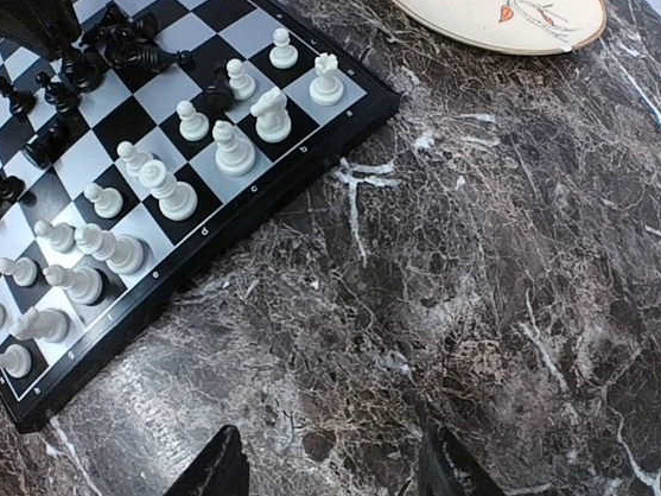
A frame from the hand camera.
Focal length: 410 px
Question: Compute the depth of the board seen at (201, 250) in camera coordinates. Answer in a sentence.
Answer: The picture puts the board seen at (201, 250) at a depth of 18.6 centimeters.

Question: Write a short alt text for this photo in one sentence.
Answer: A chessboard with white and black pieces sits on a dark marbled surface, with part of a decorated plate at the top edge.

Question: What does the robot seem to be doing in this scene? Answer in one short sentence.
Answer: It seems to be handling or setting up chess pieces on a board.

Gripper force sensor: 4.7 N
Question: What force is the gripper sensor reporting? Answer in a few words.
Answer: 4.7 N

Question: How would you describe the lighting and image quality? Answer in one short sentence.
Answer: The scene is lit well enough to see clearly, with a soft shine on the tabletop and a slightly grainy look.

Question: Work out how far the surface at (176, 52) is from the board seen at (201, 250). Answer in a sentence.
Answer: The Euclidean distance from the surface at (176, 52) to the board seen at (201, 250) measures 12.6 centimeters.

